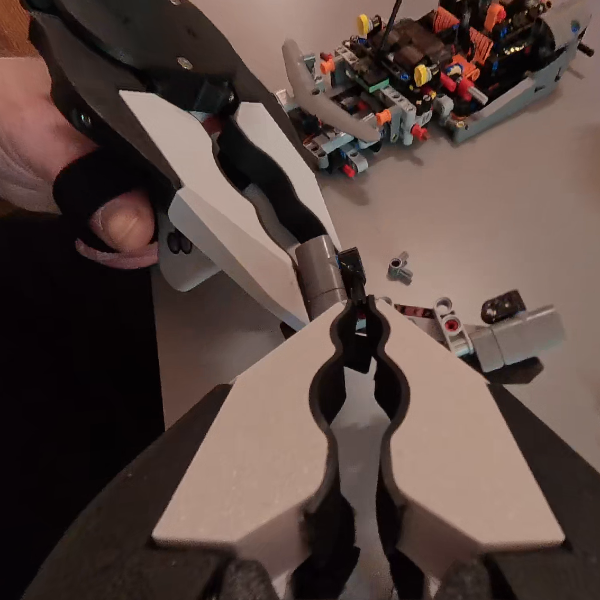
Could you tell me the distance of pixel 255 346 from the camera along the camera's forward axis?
23.7cm

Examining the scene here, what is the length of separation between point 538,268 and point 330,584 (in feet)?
0.666

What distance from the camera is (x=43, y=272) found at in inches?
13.37

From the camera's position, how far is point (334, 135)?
0.977 ft

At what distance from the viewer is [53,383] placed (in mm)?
239

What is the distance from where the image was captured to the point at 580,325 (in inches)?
8.52

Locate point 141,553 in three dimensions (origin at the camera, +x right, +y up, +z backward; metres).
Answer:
(-0.022, -0.037, -0.062)

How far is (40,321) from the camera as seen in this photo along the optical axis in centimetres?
29.1

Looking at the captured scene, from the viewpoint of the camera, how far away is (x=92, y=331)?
263 millimetres

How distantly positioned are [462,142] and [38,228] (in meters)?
0.330

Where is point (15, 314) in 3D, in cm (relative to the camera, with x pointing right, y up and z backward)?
(-18.2, -1.2, -31.0)

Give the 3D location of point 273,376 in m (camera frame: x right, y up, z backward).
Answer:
(-0.005, -0.018, -0.097)

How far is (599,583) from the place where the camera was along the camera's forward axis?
0.049m

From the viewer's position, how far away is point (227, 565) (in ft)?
0.195
